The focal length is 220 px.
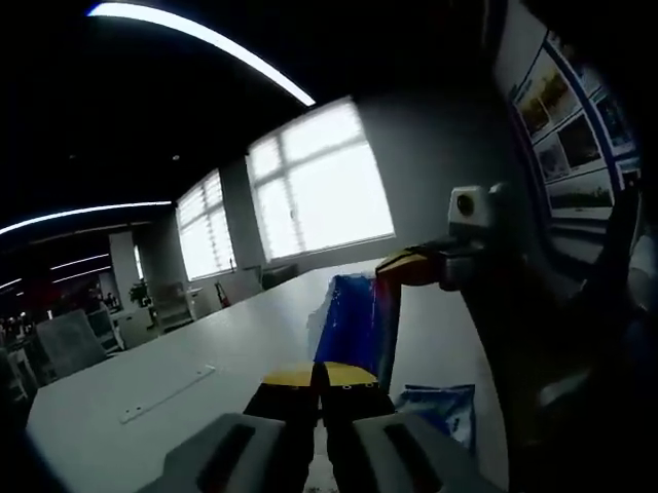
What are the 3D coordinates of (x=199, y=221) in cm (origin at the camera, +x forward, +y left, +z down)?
(381.1, 251.5, -80.0)

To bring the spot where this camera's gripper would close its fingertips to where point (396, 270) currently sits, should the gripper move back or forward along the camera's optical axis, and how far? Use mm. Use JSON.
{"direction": "forward", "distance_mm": 69}

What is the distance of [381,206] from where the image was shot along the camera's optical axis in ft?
7.53

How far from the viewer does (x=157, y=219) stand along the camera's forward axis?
4474 mm

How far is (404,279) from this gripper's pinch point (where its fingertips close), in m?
0.11

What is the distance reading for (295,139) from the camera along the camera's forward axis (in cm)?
262.7

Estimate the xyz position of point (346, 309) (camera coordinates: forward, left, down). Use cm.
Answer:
(18.7, -1.9, 4.2)

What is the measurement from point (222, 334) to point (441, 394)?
0.73 m

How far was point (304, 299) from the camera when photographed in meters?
1.00

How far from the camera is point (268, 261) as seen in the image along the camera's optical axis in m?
3.12

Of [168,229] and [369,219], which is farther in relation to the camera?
[168,229]

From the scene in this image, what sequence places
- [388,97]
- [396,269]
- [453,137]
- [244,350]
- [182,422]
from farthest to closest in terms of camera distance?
[388,97] → [453,137] → [244,350] → [182,422] → [396,269]

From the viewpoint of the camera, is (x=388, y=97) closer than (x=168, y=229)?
Yes

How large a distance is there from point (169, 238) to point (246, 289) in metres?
3.98

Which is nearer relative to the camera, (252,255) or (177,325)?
(177,325)

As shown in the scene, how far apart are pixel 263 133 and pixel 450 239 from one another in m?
3.38

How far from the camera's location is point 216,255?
12.131 ft

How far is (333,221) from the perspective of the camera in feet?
8.55

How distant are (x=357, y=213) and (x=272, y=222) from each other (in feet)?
4.17

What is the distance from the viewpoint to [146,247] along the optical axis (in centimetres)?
463.2

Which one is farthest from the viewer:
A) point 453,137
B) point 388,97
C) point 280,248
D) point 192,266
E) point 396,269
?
point 192,266

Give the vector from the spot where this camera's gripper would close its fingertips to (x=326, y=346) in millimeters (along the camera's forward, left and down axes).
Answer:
(48, -3, 21)

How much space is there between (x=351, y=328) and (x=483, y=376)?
0.24 metres

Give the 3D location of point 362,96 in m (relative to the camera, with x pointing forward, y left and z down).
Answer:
(2.049, -0.446, -1.996)

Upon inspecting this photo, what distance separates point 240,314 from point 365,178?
6.568 ft

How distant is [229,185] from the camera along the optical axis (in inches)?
128.04

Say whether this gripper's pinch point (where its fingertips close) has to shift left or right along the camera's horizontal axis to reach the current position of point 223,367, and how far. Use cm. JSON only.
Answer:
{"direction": "left", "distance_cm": 25.1}
